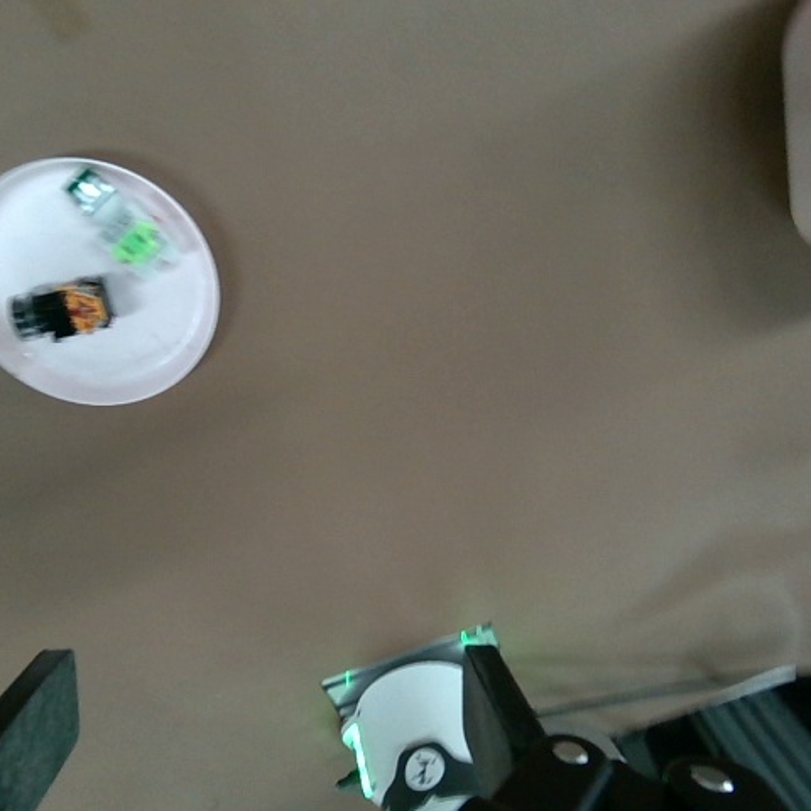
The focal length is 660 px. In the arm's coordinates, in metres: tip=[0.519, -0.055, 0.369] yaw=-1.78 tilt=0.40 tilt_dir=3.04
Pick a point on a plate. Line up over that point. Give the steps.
Plate: pixel (24, 237)
Going straight down, the gripper lands at: (276, 263)
Gap right in the image ≈ -0.181 m
Gap up in the image ≈ 0.027 m
Image right, in the arm's axes = (cos(yaw), sin(yaw)) = (cos(-1.78), sin(-1.78)) = (-0.208, -0.978)
Image up, in the arm's axes = (-sin(yaw), cos(yaw)) = (0.978, -0.208)
Move = gap right × image right + gap up × image up = -0.181 × (-0.208, -0.978) + 0.027 × (0.978, -0.208) = (0.064, 0.171) m
Goal = tip + move = (0.519, -0.055) + (0.064, 0.171) = (0.583, 0.116) m
Distance to move = √(0.064² + 0.171²) = 0.183 m
Lined up to begin with (within 0.02 m)? 0.183 ≥ 0.02, so no
